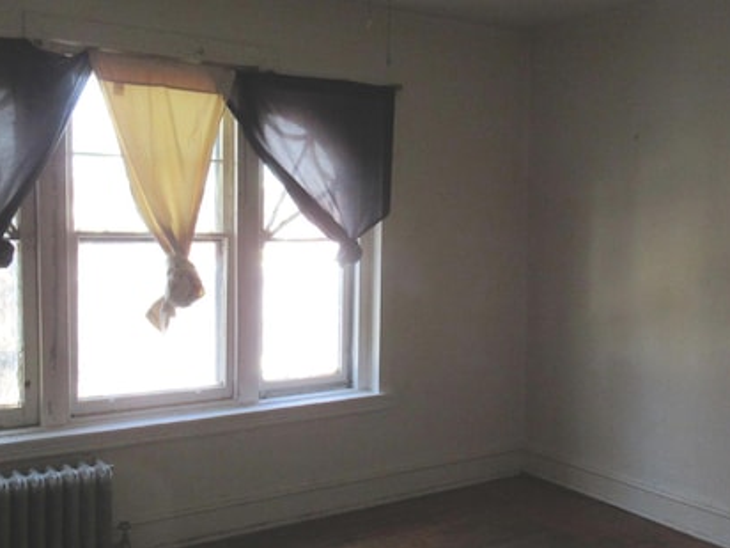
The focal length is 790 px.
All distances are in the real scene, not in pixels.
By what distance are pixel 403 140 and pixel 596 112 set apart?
1.10 m

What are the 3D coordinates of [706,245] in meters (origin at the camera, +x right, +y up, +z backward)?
(1.67, 0.14, -3.85)

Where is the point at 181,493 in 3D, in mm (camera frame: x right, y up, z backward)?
(-872, -1047, -3800)

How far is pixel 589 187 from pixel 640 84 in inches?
24.6

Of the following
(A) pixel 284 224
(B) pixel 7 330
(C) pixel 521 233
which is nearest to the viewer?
(B) pixel 7 330

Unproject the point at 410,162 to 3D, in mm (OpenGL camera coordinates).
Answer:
(253, 622, -4429)

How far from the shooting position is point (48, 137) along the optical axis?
3378 mm

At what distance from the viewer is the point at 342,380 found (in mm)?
4407

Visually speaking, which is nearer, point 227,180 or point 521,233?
point 227,180

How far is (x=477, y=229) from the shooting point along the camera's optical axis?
470 centimetres

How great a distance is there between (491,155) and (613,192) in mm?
780

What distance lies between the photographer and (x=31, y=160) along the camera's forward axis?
3345 millimetres

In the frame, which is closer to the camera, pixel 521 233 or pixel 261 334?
pixel 261 334

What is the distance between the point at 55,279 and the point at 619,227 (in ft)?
9.40

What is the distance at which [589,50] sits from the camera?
445 centimetres

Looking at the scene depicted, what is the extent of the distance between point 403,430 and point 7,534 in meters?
2.08

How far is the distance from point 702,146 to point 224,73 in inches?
92.5

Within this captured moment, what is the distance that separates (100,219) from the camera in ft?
12.0

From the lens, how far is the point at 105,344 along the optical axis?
3.70 meters

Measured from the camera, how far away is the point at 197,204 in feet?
12.2

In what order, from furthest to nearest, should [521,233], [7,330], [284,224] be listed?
[521,233] > [284,224] > [7,330]

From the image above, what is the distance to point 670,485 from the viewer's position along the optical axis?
405 cm

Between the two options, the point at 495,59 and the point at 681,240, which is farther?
the point at 495,59
